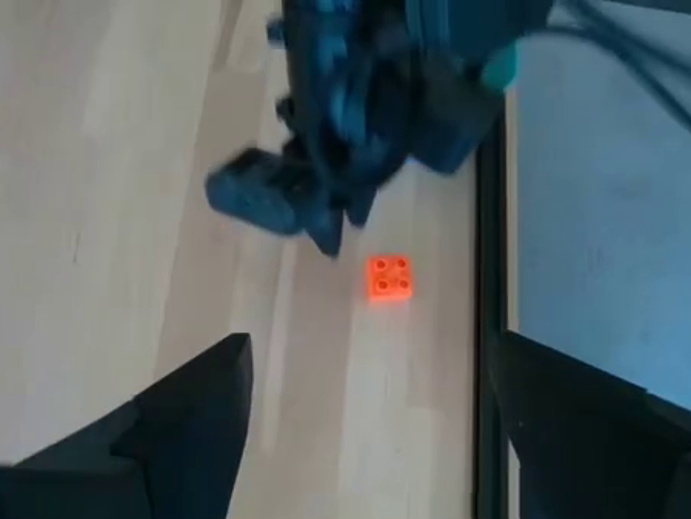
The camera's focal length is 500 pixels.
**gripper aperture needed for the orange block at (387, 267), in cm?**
3.5

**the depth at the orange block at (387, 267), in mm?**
391

